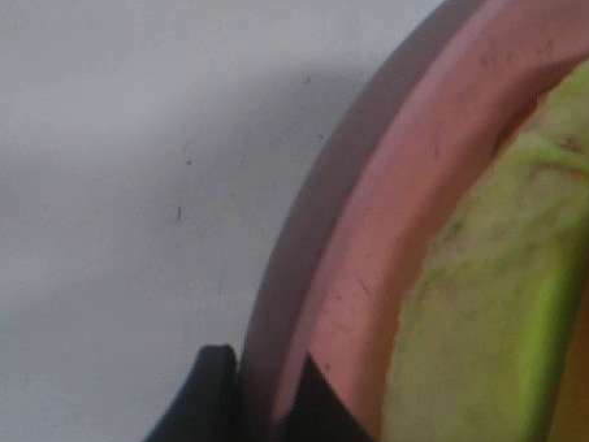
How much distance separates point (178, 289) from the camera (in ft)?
0.922

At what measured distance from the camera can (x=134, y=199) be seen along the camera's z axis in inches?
10.15

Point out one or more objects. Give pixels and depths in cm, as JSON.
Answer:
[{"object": "pale yellow-green filling", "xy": [484, 367], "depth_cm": 12.7}]

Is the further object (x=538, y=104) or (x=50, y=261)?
(x=50, y=261)

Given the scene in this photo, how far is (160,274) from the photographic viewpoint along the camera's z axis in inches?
10.79

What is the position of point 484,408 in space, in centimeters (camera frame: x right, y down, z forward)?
(3.6, 3.6, 12.7)

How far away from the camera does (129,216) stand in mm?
259

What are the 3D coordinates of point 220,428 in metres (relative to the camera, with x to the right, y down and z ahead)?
(-0.010, 0.028, 0.088)

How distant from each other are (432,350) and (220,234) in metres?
0.170

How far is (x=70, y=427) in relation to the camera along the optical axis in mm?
269

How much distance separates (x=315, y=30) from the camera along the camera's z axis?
0.937ft

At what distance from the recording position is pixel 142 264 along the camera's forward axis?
26.8cm

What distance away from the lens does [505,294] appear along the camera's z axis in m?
0.127

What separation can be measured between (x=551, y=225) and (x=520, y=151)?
0.015 metres

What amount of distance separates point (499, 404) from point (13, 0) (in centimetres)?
19.2

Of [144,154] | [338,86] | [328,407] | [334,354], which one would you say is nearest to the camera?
[328,407]

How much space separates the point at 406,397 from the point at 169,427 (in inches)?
2.29

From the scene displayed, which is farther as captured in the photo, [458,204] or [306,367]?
[458,204]
